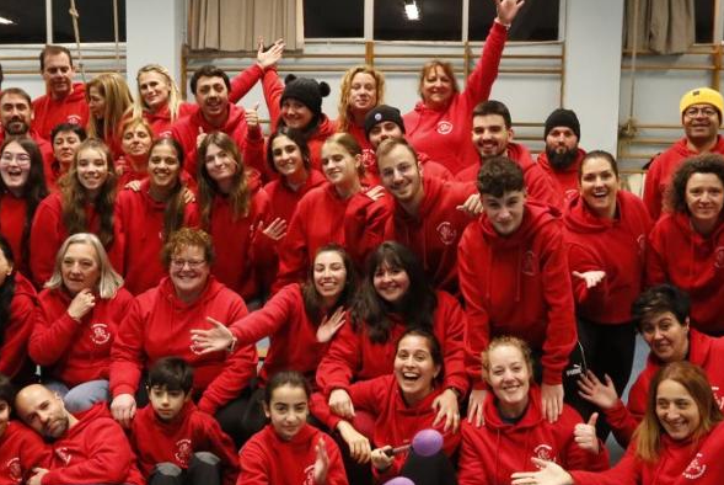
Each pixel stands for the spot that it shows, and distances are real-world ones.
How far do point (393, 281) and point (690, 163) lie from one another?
1.22 metres

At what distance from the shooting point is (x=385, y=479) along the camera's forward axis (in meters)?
3.02

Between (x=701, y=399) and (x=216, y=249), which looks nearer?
(x=701, y=399)

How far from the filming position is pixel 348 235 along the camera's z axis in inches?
146

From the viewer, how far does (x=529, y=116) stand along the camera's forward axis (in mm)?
8687

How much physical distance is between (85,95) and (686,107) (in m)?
3.48

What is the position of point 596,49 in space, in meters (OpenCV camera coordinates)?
(2.17, -1.77, 8.22)

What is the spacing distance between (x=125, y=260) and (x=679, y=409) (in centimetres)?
253

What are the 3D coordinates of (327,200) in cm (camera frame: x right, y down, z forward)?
(-16, -18, 379)

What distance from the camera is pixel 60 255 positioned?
3.72 meters

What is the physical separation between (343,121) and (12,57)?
596 cm

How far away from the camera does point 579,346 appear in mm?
3615

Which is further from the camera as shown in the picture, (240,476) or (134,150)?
(134,150)

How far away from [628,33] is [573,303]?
5806 millimetres

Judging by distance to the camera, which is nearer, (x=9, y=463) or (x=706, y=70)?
(x=9, y=463)

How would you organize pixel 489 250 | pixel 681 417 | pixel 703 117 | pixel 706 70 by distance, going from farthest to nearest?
1. pixel 706 70
2. pixel 703 117
3. pixel 489 250
4. pixel 681 417

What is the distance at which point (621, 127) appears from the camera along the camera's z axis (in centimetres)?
845

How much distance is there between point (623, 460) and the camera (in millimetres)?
2812

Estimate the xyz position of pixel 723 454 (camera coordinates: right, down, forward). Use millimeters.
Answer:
(1126, 669, 2678)

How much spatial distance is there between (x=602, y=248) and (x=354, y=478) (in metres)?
1.44

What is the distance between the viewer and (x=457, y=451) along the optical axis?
308 centimetres

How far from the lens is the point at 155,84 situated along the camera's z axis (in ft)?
16.5

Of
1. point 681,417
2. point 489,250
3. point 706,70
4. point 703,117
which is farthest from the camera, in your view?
point 706,70
